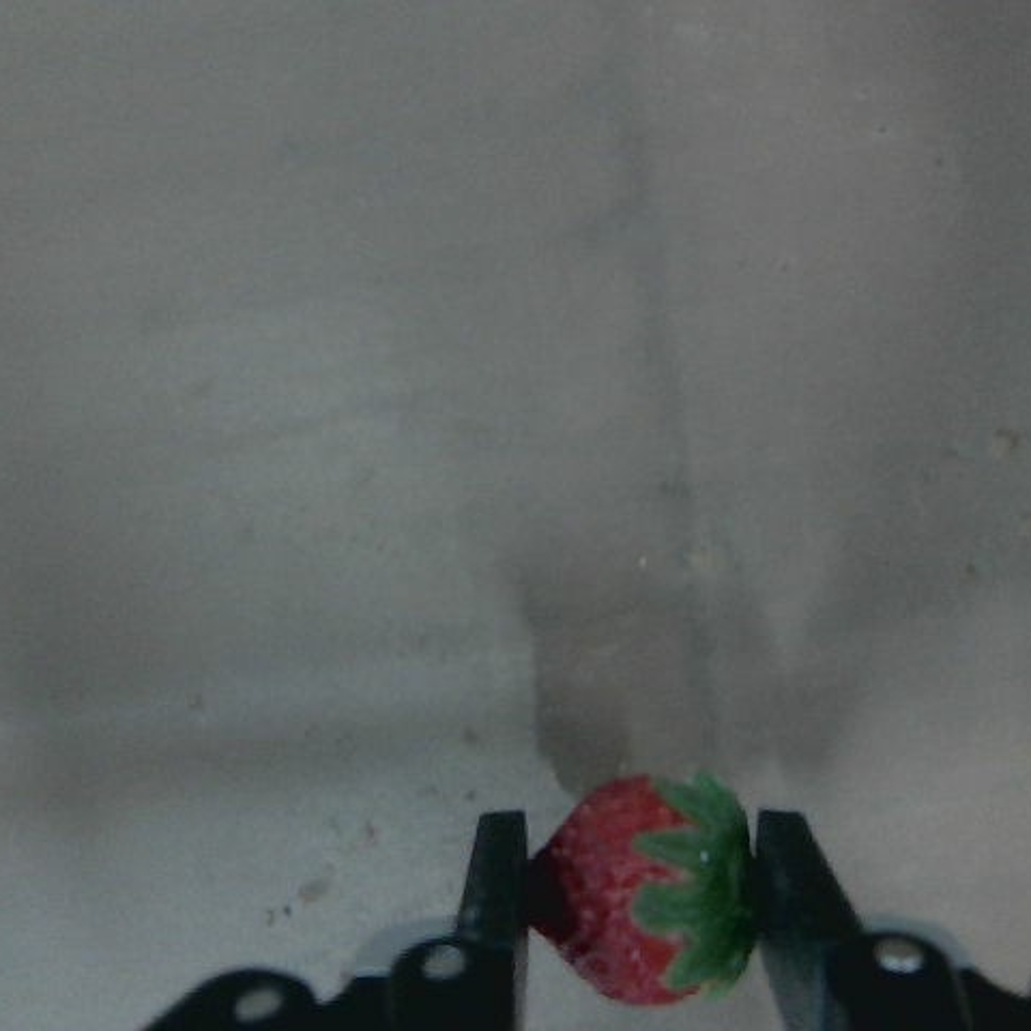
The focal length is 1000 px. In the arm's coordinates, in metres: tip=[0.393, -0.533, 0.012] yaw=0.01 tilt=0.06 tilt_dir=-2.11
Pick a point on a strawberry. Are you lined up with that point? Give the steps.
Strawberry: at (617, 920)
Where the gripper would land: (641, 877)
Offset right in the picture ≈ -0.004 m
Offset up in the picture ≈ 0.006 m (measured in the arm's xy plane; from this camera angle, the point appears below the landing spot)
Picture right, in the arm's axes = (cos(yaw), sin(yaw)) = (cos(0.01), sin(0.01)) = (1.000, 0.010)
Picture up, in the arm's axes = (-sin(yaw), cos(yaw)) = (-0.010, 1.000)
Move = offset right × picture right + offset up × picture up = -0.004 × (1.000, 0.010) + 0.006 × (-0.010, 1.000) = (-0.004, 0.006) m
Target = tip + move = (0.393, -0.533) + (-0.004, 0.006) = (0.389, -0.527) m
Length of the move = √((-0.004)² + 0.006²) = 0.007 m
Lined up (within 0.02 m)? 0.007 < 0.02, so yes
